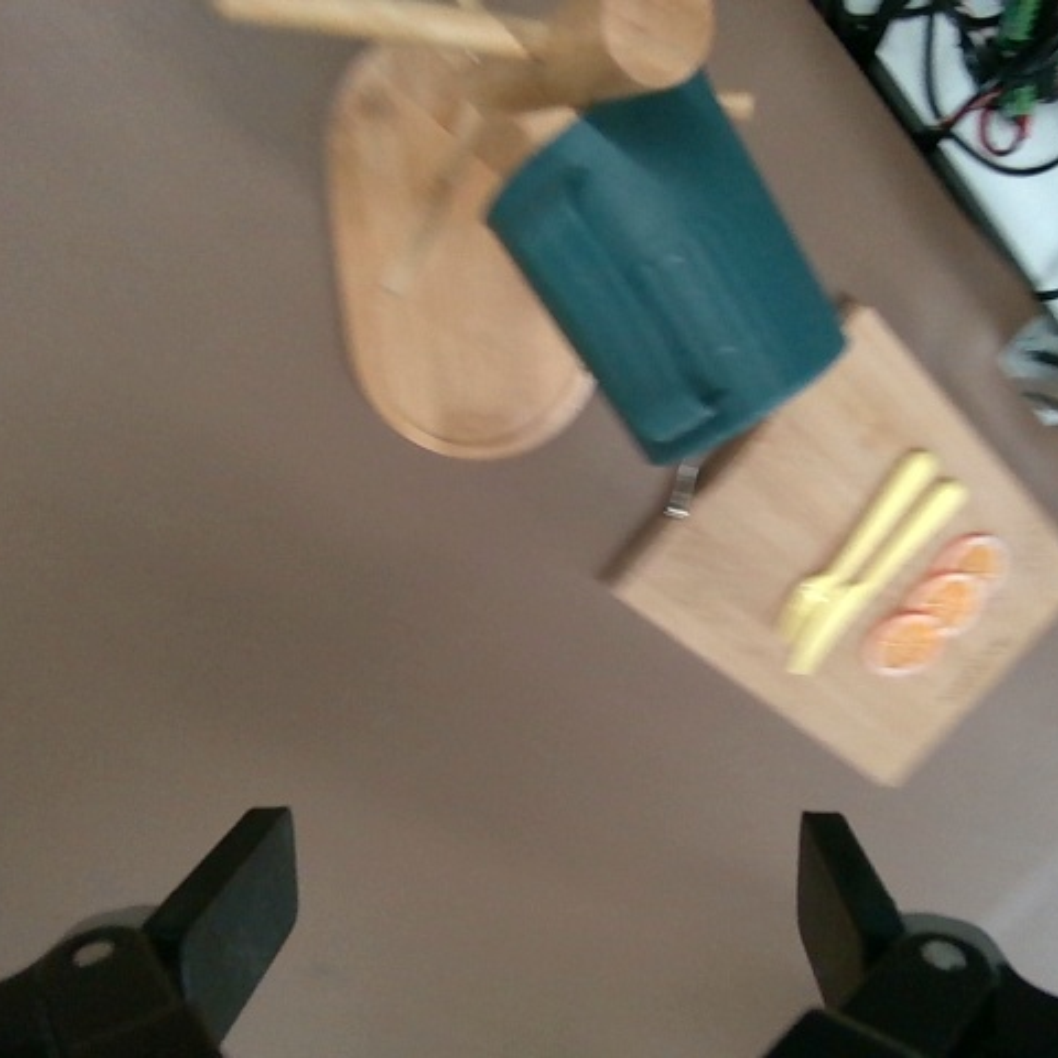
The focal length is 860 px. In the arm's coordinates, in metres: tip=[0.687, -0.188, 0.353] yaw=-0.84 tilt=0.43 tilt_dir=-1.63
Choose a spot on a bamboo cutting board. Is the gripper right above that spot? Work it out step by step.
Bamboo cutting board: pixel (713, 574)
Where the gripper would land: (384, 425)
Offset right in the picture: about 0.198 m
Offset up in the picture: about -0.117 m
Picture right, in the arm's axes = (cos(yaw), sin(yaw)) = (cos(-0.84), sin(-0.84)) = (0.667, -0.745)
Picture up, in the arm's axes = (-sin(yaw), cos(yaw)) = (0.745, 0.667)
Move = offset right * picture right + offset up * picture up = 0.198 * (0.667, -0.745) + (-0.117) * (0.745, 0.667) = (0.045, -0.226) m
Goal = tip + move = (0.687, -0.188) + (0.045, -0.226) = (0.732, -0.414) m
Distance to move = sqrt(0.045^2 + (-0.226)^2) = 0.230 m
Lined up (within 0.02 m)? 0.230 >= 0.02, so no
